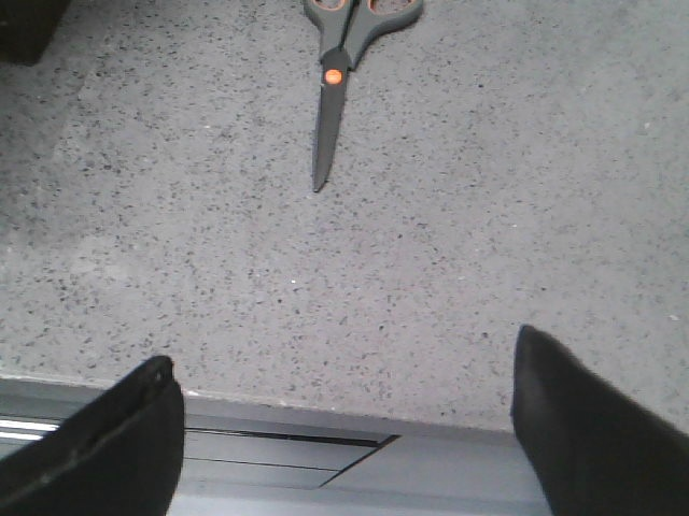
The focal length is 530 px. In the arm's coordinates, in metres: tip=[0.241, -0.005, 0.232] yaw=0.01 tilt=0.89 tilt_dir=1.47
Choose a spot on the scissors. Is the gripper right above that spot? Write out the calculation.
Scissors: at (350, 26)
Where the gripper would land: (315, 470)
Gap right in the image ~ 0.020 m
Gap up in the image ~ 0.270 m
Image right, in the arm's axes = (cos(yaw), sin(yaw)) = (cos(0.01), sin(0.01)) = (1.000, 0.010)
Image up, in the arm's axes = (-sin(yaw), cos(yaw)) = (-0.010, 1.000)
Move = gap right * image right + gap up * image up = 0.020 * (1.000, 0.010) + 0.270 * (-0.010, 1.000) = (0.017, 0.270) m
Goal = tip + move = (0.241, -0.005) + (0.017, 0.270) = (0.258, 0.265) m
Length of the move = sqrt(0.017**2 + 0.270**2) = 0.271 m
Lined up (within 0.02 m)? 0.271 >= 0.02, so no
